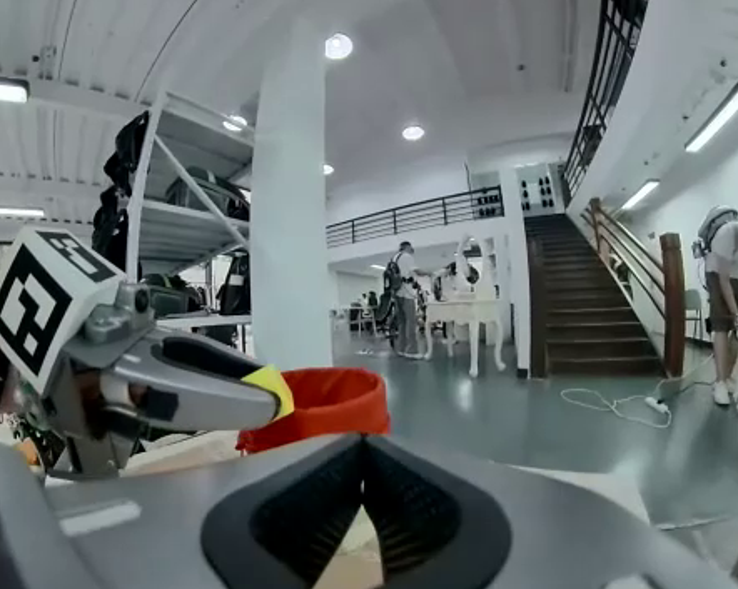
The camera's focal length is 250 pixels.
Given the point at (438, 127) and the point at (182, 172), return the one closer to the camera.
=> the point at (182, 172)
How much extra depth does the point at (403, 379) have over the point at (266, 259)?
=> 1.64 m
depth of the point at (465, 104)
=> 5.05 m
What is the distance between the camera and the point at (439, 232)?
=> 6.34 m
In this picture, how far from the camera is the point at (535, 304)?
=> 2.08 m
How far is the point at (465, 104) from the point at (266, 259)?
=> 6.60 m
